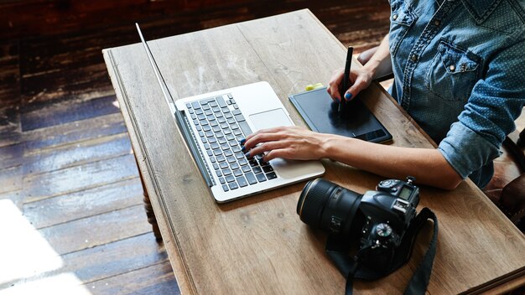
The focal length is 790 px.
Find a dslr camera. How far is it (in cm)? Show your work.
Location: (362, 216)
Endpoints: (297, 204), (409, 225)
Size in the image = sqrt((409 - 297)^2 + (225 - 204)^2) = 114 px
True size: about 19.1 cm
Depth = focal length * true size / size in the image = 790 * 19.1 / 114 = 132.4 cm
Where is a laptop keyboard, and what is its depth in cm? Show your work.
Location: (226, 143)
Endpoints: (204, 99), (251, 184)
Size in the image = sqrt((251 - 204)^2 + (184 - 99)^2) = 97 px
True size: about 18.9 cm
Depth = focal length * true size / size in the image = 790 * 18.9 / 97 = 153.9 cm
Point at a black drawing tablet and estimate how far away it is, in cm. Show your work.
Location: (338, 121)
Endpoints: (288, 97), (391, 136)
Size in the image = sqrt((391 - 288)^2 + (136 - 97)^2) = 110 px
True size: about 22.1 cm
Depth = focal length * true size / size in the image = 790 * 22.1 / 110 = 158.7 cm
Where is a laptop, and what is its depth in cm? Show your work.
Location: (226, 132)
Endpoints: (135, 23), (286, 184)
Size in the image = sqrt((286 - 135)^2 + (184 - 23)^2) = 221 px
True size: about 42.9 cm
Depth = focal length * true size / size in the image = 790 * 42.9 / 221 = 153.4 cm
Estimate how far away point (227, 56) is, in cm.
175.3
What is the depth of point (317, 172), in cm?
147.0
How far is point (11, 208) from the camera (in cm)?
222.2
